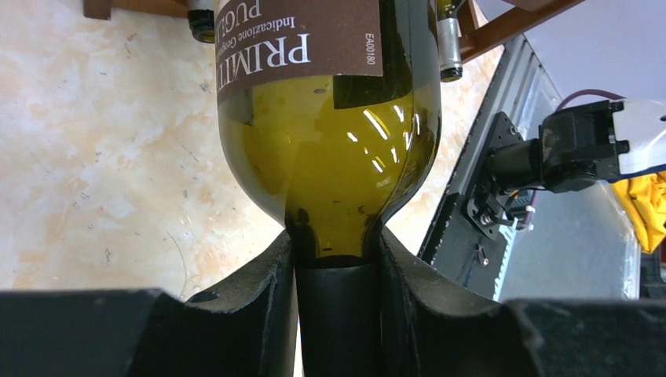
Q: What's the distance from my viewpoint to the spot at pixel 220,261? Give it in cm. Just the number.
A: 25.0
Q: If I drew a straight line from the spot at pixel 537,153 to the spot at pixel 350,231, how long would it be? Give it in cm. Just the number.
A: 39.9
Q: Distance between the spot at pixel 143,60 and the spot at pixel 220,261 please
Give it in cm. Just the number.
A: 15.5
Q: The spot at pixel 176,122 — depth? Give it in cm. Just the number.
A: 24.8
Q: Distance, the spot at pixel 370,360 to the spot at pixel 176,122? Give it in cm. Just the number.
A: 21.8
